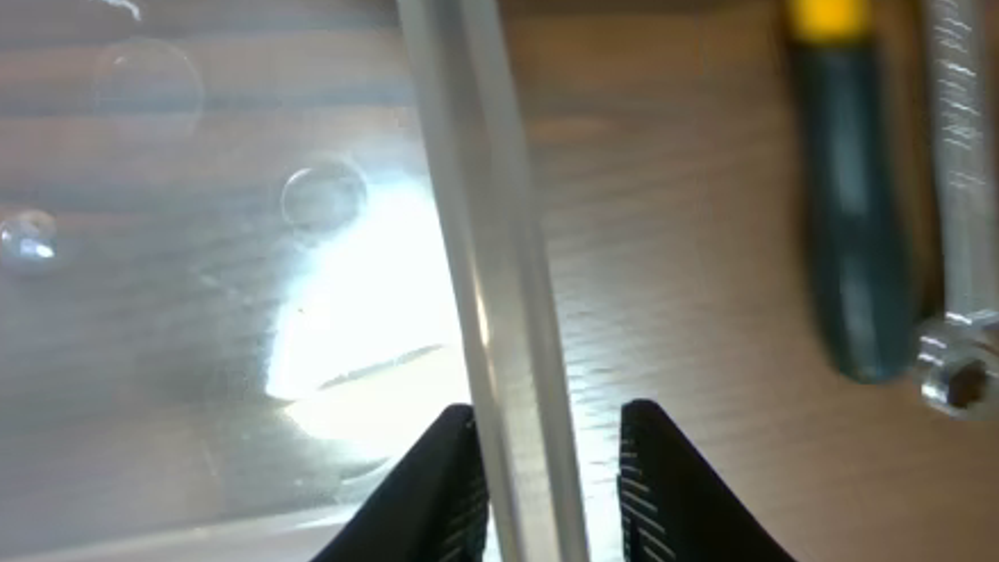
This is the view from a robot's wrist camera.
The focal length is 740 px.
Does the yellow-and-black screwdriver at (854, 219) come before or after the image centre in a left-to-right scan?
after
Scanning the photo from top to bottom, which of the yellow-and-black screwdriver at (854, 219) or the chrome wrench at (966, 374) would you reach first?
the yellow-and-black screwdriver
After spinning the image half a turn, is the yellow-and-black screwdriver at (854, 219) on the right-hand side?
no
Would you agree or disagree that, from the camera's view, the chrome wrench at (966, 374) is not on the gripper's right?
disagree
